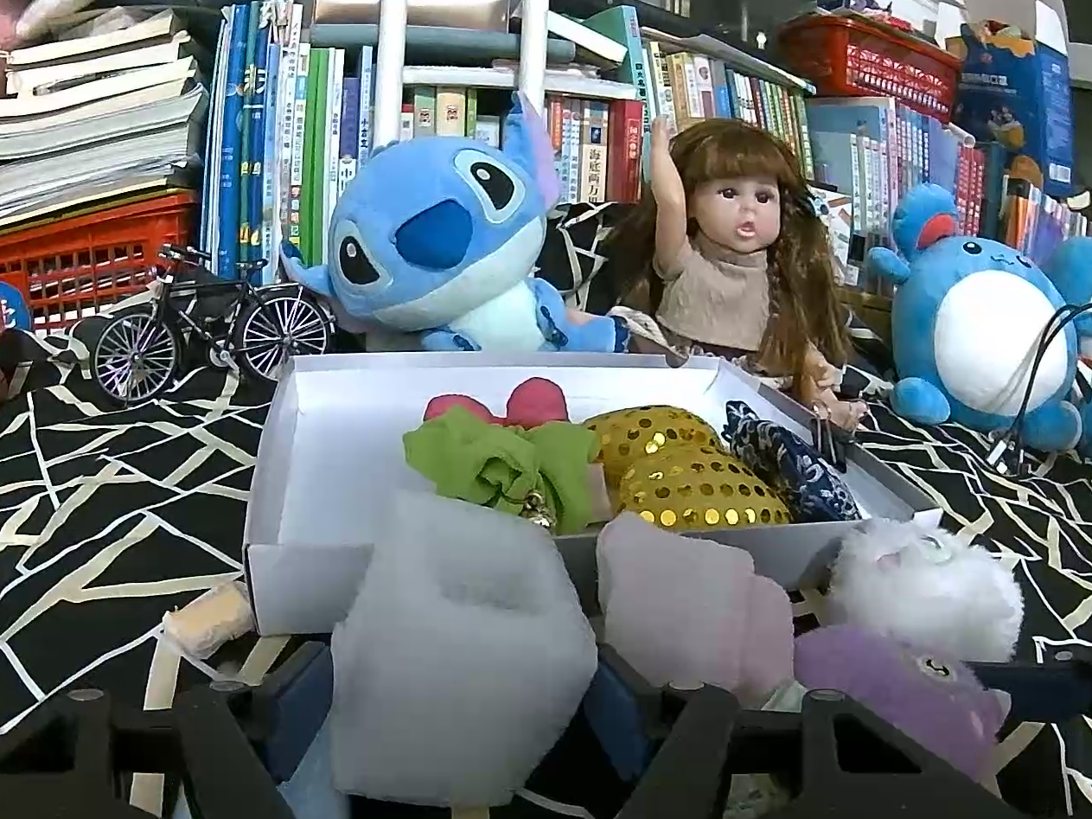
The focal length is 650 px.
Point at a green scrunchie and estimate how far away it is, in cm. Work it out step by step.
Position in the image: (471, 459)
Edge pixels: (405, 455), (587, 481)
Apparent size = √((587 − 405)² + (481 − 455)²) = 184 px
Real size ≈ 7.2 cm
Depth = focal length × real size ÷ apparent size = 650 × 7.2 ÷ 184 = 25.4 cm
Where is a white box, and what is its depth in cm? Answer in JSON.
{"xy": [332, 463], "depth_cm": 32.1}
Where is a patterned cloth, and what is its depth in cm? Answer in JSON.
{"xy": [817, 495], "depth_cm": 24.8}
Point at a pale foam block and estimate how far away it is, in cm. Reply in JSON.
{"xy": [466, 655], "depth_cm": 13.0}
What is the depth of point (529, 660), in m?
0.130
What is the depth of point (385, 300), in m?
0.388
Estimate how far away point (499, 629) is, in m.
0.132
